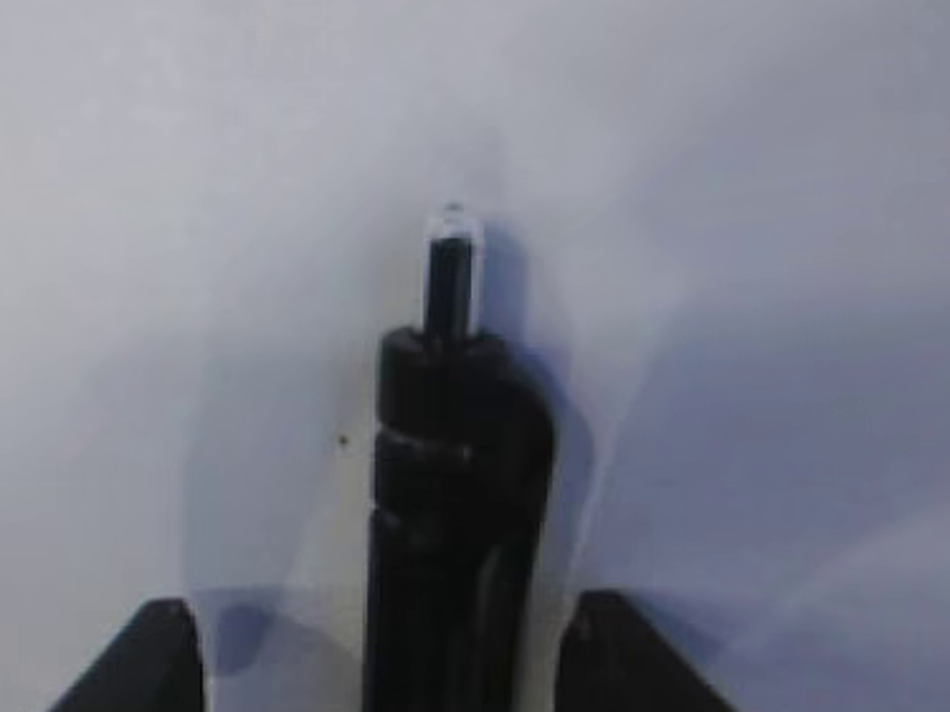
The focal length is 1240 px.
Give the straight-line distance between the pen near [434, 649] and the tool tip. 0.9 cm
